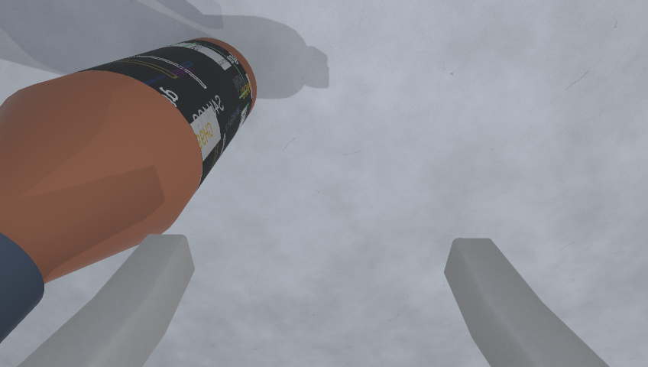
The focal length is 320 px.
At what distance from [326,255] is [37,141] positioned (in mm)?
230

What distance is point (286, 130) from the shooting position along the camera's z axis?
225 millimetres

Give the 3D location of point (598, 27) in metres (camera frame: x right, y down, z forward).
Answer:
(0.164, -0.093, 0.191)

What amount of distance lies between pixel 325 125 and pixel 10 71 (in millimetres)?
207

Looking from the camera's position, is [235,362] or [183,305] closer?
[183,305]

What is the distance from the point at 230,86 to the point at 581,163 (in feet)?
0.821

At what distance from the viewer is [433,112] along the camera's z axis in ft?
0.716

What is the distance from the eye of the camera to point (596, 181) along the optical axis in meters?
0.243

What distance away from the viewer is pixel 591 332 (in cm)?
33.1

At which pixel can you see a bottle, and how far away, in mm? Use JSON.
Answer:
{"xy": [109, 159], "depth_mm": 84}

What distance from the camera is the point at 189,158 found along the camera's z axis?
108mm

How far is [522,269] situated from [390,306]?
12.4cm

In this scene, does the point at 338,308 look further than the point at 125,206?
Yes

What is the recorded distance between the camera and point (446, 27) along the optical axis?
0.192 meters

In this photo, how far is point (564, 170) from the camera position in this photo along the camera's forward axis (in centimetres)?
23.9

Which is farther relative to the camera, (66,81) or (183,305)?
(183,305)

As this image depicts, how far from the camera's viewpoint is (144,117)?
9.4cm

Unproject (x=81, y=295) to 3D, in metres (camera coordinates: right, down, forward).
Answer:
(-0.236, 0.109, 0.311)
